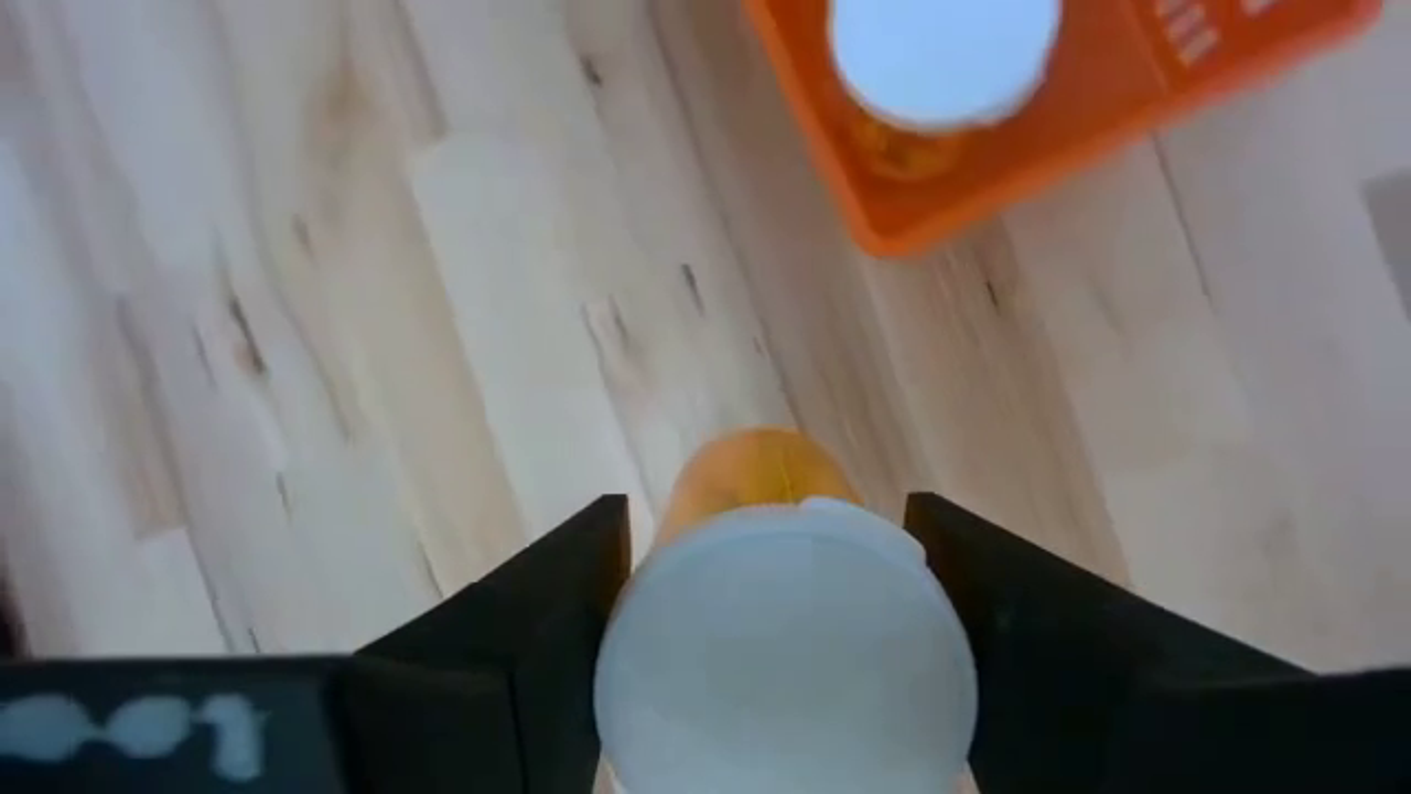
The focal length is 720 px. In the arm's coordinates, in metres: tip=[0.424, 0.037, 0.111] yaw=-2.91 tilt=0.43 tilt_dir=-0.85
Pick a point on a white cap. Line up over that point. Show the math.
White cap: pixel (785, 662)
Where the gripper would land: (776, 529)
Gap right in the picture ≈ 0.005 m
Gap up in the picture ≈ -0.011 m
Picture right, in the arm's axes = (cos(yaw), sin(yaw)) = (cos(-2.91), sin(-2.91)) = (-0.973, -0.230)
Picture up, in the arm's axes = (-sin(yaw), cos(yaw)) = (0.230, -0.973)
Move = gap right × picture right + gap up × picture up = 0.005 × (-0.973, -0.230) + (-0.011) × (0.230, -0.973) = (-0.007, 0.010) m
New position = tip + move = (0.424, 0.037) + (-0.007, 0.010) = (0.417, 0.047) m
Length of the move = √((-0.007)² + 0.010²) = 0.012 m
Already lined up (within 0.02 m)? 0.012 < 0.02, so yes
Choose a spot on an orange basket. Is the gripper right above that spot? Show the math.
Orange basket: pixel (1154, 56)
Where the gripper would land: (776, 529)
Gap right in the picture ≈ 0.093 m
Gap up in the picture ≈ 0.119 m
Picture right, in the arm's axes = (cos(yaw), sin(yaw)) = (cos(-2.91), sin(-2.91)) = (-0.973, -0.230)
Picture up, in the arm's axes = (-sin(yaw), cos(yaw)) = (0.230, -0.973)
Move = gap right × picture right + gap up × picture up = 0.093 × (-0.973, -0.230) + 0.119 × (0.230, -0.973) = (-0.063, -0.137) m
New position = tip + move = (0.424, 0.037) + (-0.063, -0.137) = (0.361, -0.100) m
Length of the move = √((-0.063)² + (-0.137)²) = 0.151 m
Lined up (within 0.02 m)? 0.151 ≥ 0.02, so no
